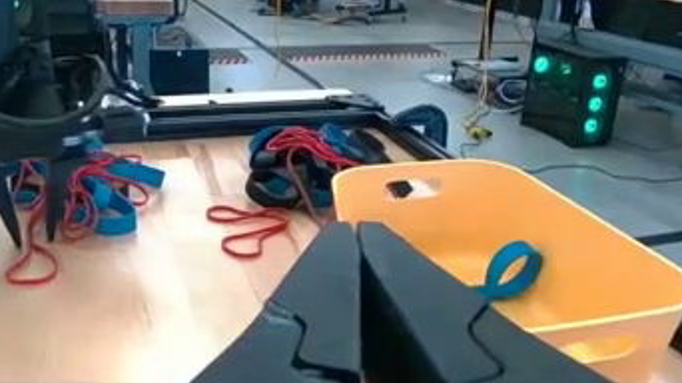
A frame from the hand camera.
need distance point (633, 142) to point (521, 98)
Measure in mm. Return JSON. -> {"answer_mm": 678}
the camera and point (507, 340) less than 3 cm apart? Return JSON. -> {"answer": false}
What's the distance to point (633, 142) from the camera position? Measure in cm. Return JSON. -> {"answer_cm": 360.3}
